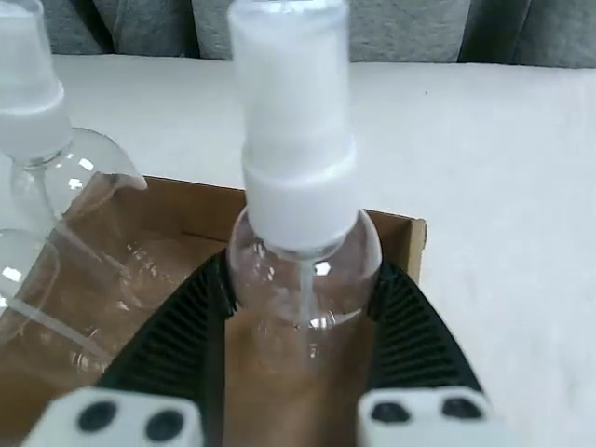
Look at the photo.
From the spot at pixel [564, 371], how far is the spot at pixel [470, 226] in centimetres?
Approximately 8.3 cm.
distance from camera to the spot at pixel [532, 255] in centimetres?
Looks like 22.2 cm.
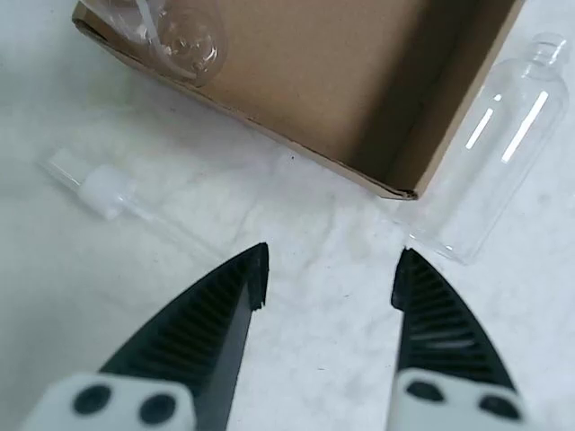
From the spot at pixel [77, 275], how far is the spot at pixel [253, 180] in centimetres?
Approximately 10.8 cm.
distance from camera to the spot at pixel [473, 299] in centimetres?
Looks like 22.8 cm.
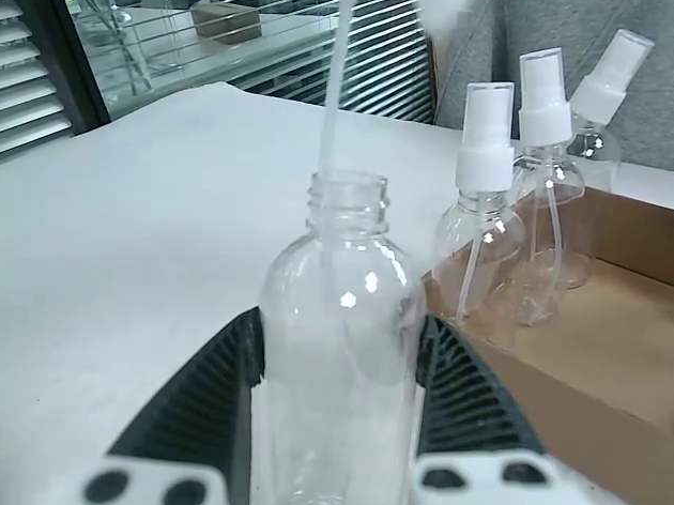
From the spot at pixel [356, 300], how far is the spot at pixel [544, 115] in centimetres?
Approximately 14.4 cm.
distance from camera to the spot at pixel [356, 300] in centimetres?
Looks like 12.4 cm.
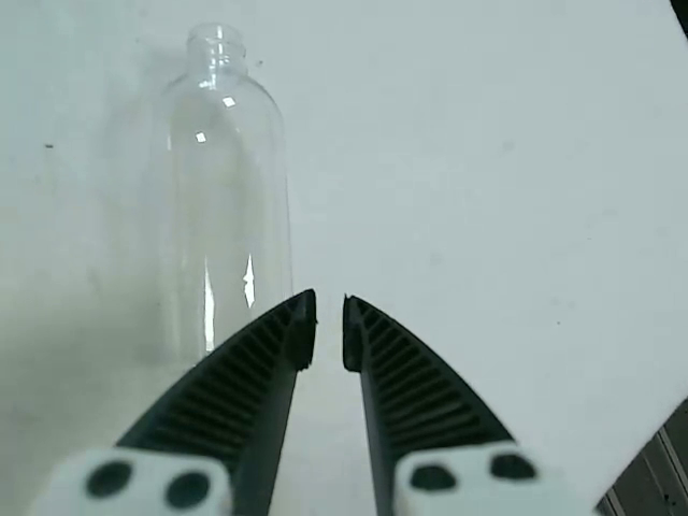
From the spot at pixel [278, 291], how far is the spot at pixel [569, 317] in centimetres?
Approximately 15.4 cm.
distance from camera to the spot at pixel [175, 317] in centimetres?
Looks like 17.9 cm.
